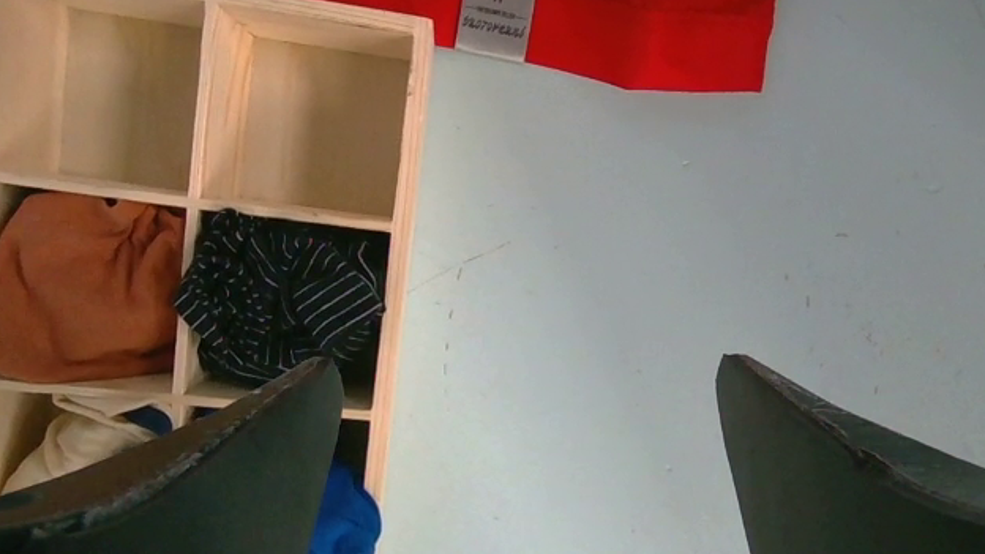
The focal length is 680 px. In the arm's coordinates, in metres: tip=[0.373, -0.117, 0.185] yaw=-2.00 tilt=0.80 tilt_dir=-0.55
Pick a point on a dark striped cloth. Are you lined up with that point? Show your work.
Dark striped cloth: at (280, 297)
Going straight down, the gripper lands at: (486, 298)
Error right in the picture: about -0.079 m
Error up in the picture: about 0.008 m
Picture right, in the arm's axes = (cos(yaw), sin(yaw)) = (cos(-2.00), sin(-2.00)) = (-0.416, -0.909)
Picture up, in the arm's axes = (-sin(yaw), cos(yaw)) = (0.909, -0.416)
Move = error right * picture right + error up * picture up = -0.079 * (-0.416, -0.909) + 0.008 * (0.909, -0.416) = (0.040, 0.068) m
Goal = tip + move = (0.373, -0.117) + (0.040, 0.068) = (0.413, -0.049) m
Distance to move = sqrt(0.040^2 + 0.068^2) = 0.079 m
Lined up (within 0.02 m)? 0.079 >= 0.02, so no
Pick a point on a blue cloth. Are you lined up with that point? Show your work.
Blue cloth: at (344, 537)
Going straight down, the gripper lands at: (486, 298)
Error right in the picture: about -0.058 m
Error up in the picture: about -0.084 m
Picture right, in the arm's axes = (cos(yaw), sin(yaw)) = (cos(-2.00), sin(-2.00)) = (-0.416, -0.909)
Picture up, in the arm's axes = (-sin(yaw), cos(yaw)) = (0.909, -0.416)
Move = error right * picture right + error up * picture up = -0.058 * (-0.416, -0.909) + (-0.084) * (0.909, -0.416) = (-0.052, 0.088) m
Goal = tip + move = (0.373, -0.117) + (-0.052, 0.088) = (0.321, -0.029) m
Distance to move = sqrt((-0.052)^2 + 0.088^2) = 0.102 m
Lined up (within 0.02 m)? 0.102 >= 0.02, so no
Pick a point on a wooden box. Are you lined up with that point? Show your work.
Wooden box: at (270, 134)
Going straight down, the gripper lands at: (486, 298)
Error right in the picture: about -0.095 m
Error up in the picture: about 0.074 m
Picture right, in the arm's axes = (cos(yaw), sin(yaw)) = (cos(-2.00), sin(-2.00)) = (-0.416, -0.909)
Picture up, in the arm's axes = (-sin(yaw), cos(yaw)) = (0.909, -0.416)
Move = error right * picture right + error up * picture up = -0.095 * (-0.416, -0.909) + 0.074 * (0.909, -0.416) = (0.107, 0.056) m
Goal = tip + move = (0.373, -0.117) + (0.107, 0.056) = (0.480, -0.061) m
Distance to move = sqrt(0.107^2 + 0.056^2) = 0.121 m
Lined up (within 0.02 m)? 0.121 >= 0.02, so no
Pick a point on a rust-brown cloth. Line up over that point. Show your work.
Rust-brown cloth: at (67, 318)
Going straight down, the gripper lands at: (486, 298)
Error right in the picture: about -0.158 m
Error up in the picture: about 0.000 m
Picture right, in the arm's axes = (cos(yaw), sin(yaw)) = (cos(-2.00), sin(-2.00)) = (-0.416, -0.909)
Picture up, in the arm's axes = (-sin(yaw), cos(yaw)) = (0.909, -0.416)
Move = error right * picture right + error up * picture up = -0.158 * (-0.416, -0.909) + 0.000 * (0.909, -0.416) = (0.066, 0.144) m
Goal = tip + move = (0.373, -0.117) + (0.066, 0.144) = (0.439, 0.027) m
Distance to move = sqrt(0.066^2 + 0.144^2) = 0.158 m
Lined up already (within 0.02 m)? 0.158 >= 0.02, so no
